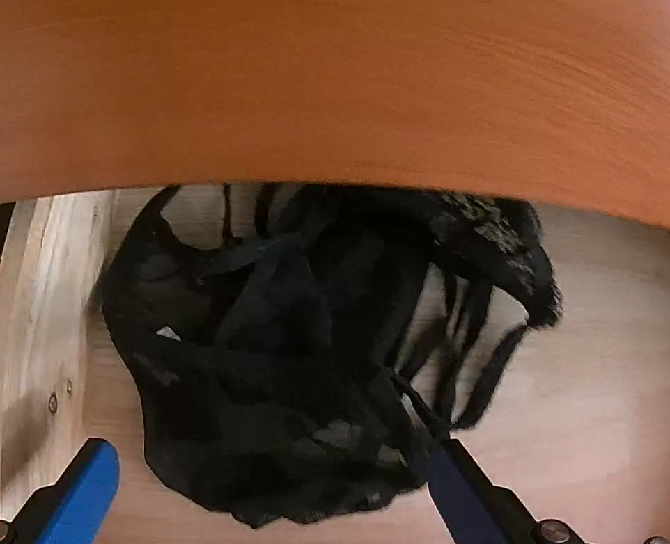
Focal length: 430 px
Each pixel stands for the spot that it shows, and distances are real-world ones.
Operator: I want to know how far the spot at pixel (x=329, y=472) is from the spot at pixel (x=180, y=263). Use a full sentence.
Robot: Going straight from the spot at pixel (x=329, y=472) to the spot at pixel (x=180, y=263) covers 0.101 m.
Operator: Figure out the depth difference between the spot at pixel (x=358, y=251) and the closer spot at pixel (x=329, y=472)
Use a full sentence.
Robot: Seen from the camera, the spot at pixel (x=358, y=251) lies further off than the spot at pixel (x=329, y=472) by about 0.029 m.
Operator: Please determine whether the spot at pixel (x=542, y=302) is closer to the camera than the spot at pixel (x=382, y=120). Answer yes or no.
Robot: no
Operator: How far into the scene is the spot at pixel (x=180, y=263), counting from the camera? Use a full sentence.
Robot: Along the camera's viewing axis, the spot at pixel (x=180, y=263) is 0.165 m out.
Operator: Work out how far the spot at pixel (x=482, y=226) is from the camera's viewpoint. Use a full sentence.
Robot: From the lens, the spot at pixel (x=482, y=226) is about 0.168 m away.
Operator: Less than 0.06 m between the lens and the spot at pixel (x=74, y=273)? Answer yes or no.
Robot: no
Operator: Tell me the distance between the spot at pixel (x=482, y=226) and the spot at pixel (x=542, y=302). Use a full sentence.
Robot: Going straight from the spot at pixel (x=482, y=226) to the spot at pixel (x=542, y=302) covers 0.040 m.
